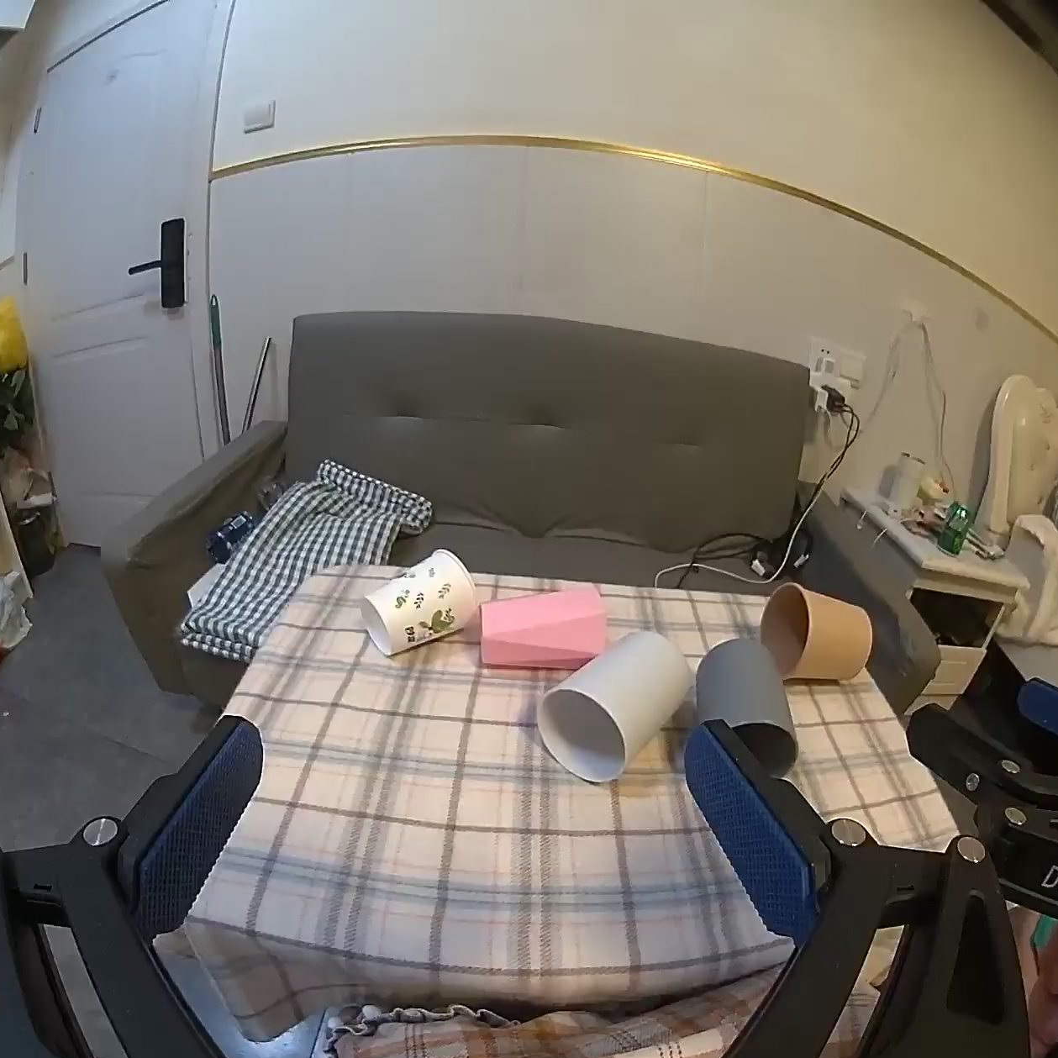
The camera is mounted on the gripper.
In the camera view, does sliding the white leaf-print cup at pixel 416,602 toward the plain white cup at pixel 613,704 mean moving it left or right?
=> right
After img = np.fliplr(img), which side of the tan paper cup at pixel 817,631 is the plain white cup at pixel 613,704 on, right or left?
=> right
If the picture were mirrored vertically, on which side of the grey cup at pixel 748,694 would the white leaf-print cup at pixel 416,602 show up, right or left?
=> left
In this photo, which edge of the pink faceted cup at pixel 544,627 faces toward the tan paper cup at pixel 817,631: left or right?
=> right
